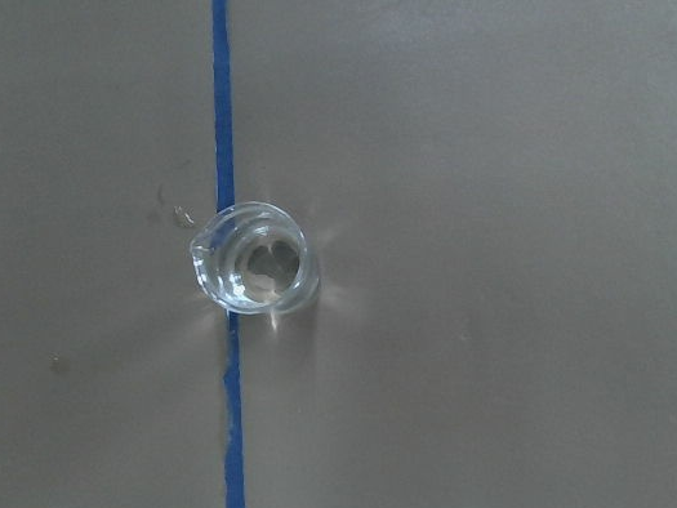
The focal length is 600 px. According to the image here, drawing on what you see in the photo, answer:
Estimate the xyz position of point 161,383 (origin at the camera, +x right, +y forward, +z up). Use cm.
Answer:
(-9.4, 32.2, -6.9)

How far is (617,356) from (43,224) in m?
0.317

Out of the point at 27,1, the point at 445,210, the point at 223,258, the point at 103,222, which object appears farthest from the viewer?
the point at 27,1

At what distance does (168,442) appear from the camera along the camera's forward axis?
1.041 ft

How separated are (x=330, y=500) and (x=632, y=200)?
219 mm

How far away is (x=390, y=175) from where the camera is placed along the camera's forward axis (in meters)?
0.322

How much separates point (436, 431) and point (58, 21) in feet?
1.042

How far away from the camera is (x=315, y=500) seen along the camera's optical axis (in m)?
0.304

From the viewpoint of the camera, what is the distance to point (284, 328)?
1.044ft

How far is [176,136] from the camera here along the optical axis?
339mm

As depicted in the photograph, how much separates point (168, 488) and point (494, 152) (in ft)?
0.809

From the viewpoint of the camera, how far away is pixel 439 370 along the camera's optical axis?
30.5cm

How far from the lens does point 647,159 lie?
0.306 metres

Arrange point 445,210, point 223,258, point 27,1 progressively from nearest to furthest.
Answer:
1. point 223,258
2. point 445,210
3. point 27,1

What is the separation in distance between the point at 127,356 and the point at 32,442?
6.8 cm

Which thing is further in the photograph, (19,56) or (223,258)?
(19,56)

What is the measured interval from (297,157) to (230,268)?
74 millimetres

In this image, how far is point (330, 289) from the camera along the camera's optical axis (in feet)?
1.043

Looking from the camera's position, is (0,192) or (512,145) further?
(0,192)

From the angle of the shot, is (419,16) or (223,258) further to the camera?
(419,16)

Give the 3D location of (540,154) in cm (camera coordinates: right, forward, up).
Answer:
(10.7, 31.3, 5.3)

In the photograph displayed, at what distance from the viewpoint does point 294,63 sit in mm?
336

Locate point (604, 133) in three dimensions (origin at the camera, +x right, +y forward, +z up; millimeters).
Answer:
(140, 311, 64)
